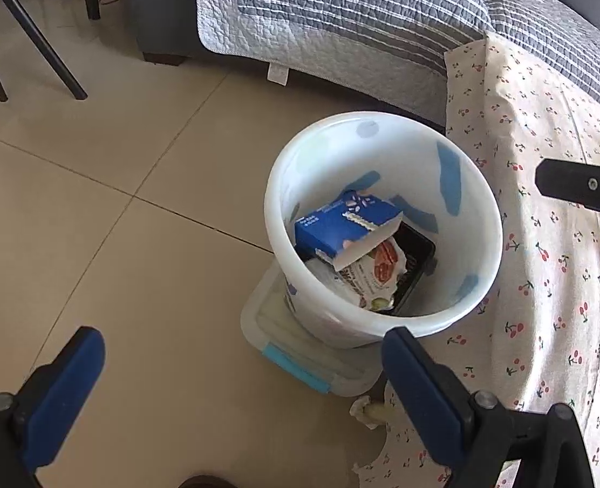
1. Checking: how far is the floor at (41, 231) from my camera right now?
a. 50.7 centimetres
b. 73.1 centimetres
a. 50.7 centimetres
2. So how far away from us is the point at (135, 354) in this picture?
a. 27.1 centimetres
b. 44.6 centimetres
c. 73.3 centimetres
b. 44.6 centimetres
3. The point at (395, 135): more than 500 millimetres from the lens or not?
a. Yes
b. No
b. No
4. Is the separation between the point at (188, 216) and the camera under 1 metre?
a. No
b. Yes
b. Yes
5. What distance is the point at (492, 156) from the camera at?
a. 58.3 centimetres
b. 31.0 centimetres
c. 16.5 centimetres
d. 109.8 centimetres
b. 31.0 centimetres
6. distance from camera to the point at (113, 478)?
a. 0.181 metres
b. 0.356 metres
b. 0.356 metres
